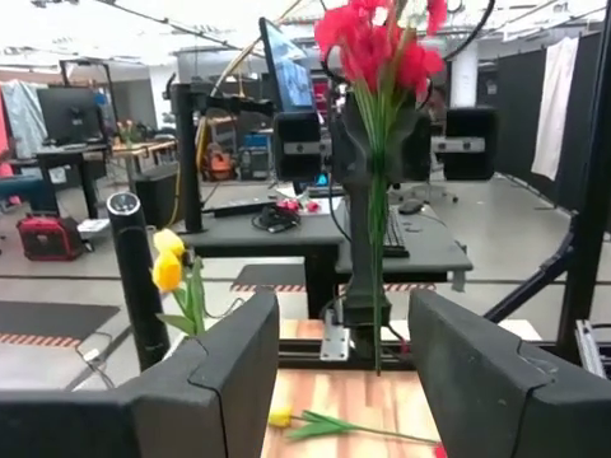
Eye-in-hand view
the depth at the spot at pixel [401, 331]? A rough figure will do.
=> 0.9 m
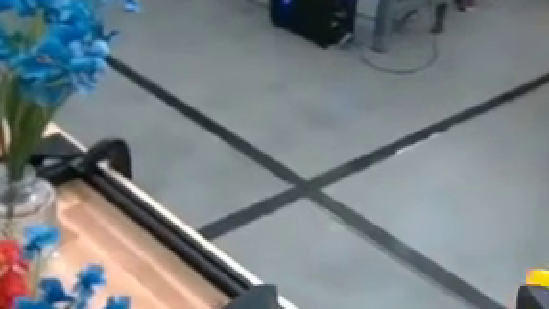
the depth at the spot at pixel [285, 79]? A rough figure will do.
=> 3.1 m
